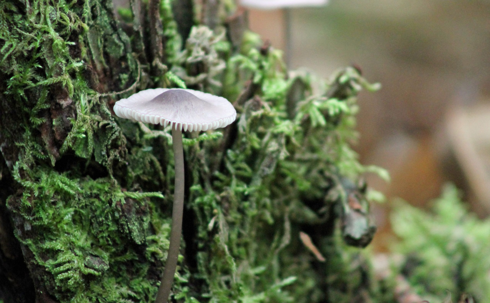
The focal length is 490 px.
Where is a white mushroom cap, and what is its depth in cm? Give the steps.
Position in the image: (177, 109)
Edges: (114, 104), (236, 113)
Apparent size = sqrt((236 - 114)^2 + (113 - 104)^2) = 122 px
Physical size: about 2.5 cm
Distance = focal length * physical size / apparent size = 490 * 2.5 / 122 = 10.0 cm
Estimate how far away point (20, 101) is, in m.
0.11
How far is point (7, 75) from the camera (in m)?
0.10
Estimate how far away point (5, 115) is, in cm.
10.8
